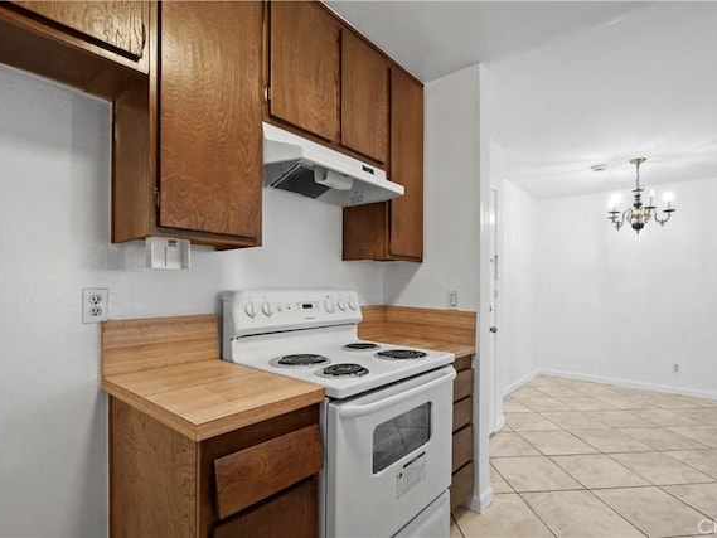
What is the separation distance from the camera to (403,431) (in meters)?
1.50

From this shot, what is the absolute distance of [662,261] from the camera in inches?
175

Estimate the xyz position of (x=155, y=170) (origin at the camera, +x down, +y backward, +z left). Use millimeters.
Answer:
(-294, -1201, 605)

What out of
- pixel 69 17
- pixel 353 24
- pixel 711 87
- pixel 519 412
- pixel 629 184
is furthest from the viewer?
pixel 629 184

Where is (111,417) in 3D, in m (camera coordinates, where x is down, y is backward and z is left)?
(0.51, -1.38, 0.85)

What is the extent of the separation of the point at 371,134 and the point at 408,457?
1495mm

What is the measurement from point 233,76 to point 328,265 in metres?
1.10

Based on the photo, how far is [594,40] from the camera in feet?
6.27

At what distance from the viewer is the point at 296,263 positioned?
2.06m

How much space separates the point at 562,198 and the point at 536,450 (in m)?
3.53

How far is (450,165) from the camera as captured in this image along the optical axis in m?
2.25

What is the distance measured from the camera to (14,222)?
1.22m

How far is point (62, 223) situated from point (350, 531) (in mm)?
1347

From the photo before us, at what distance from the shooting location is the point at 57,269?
1.30m

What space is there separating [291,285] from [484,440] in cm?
134

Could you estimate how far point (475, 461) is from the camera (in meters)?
2.12

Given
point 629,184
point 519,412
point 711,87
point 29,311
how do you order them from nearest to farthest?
point 29,311 < point 711,87 < point 519,412 < point 629,184

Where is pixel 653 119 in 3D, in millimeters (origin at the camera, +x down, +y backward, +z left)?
(-1064, -2753, -2094)

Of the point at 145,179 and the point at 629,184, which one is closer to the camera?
the point at 145,179

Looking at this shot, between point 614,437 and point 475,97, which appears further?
point 614,437

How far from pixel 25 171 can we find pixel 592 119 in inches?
127

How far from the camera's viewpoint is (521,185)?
469cm

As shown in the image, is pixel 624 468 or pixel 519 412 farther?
pixel 519 412
